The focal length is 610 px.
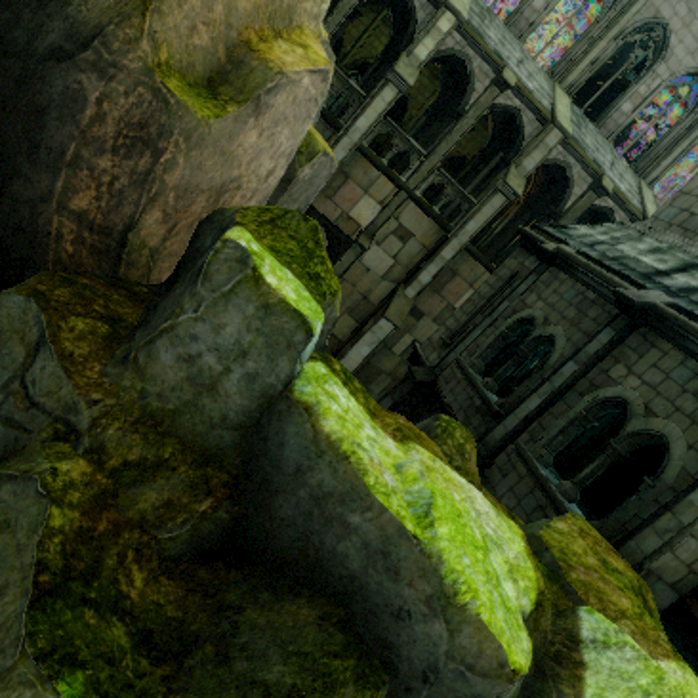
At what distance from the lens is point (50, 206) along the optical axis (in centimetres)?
477

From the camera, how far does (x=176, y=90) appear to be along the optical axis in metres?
4.82

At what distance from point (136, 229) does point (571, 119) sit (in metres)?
24.6

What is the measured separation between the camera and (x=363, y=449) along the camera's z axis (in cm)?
395

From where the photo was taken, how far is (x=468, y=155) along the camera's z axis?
43.5 m

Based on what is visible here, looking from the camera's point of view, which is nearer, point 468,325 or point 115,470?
point 115,470

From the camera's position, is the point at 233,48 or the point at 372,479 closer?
the point at 372,479

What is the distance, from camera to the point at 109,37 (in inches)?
179

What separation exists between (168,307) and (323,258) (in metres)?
1.46

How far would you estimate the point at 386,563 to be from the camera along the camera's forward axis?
3.53 m

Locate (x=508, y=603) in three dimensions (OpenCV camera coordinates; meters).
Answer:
(1.01, 1.65, 4.05)

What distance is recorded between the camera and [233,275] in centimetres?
389

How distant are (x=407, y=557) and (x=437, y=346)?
13.6 m

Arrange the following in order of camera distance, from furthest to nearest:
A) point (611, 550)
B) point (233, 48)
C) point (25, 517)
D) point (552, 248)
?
point (552, 248) → point (611, 550) → point (233, 48) → point (25, 517)

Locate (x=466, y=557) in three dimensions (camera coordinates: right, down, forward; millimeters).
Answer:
(664, 1214, 3605)

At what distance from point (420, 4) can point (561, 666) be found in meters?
22.9

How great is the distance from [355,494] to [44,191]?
346cm

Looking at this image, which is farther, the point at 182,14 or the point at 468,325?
the point at 468,325

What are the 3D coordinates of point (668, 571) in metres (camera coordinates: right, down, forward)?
(4.25, 2.99, 8.58)

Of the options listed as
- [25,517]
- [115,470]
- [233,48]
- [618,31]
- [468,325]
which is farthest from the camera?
[618,31]

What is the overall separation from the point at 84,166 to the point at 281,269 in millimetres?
1922

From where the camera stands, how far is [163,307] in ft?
13.6

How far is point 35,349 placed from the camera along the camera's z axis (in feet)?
12.7
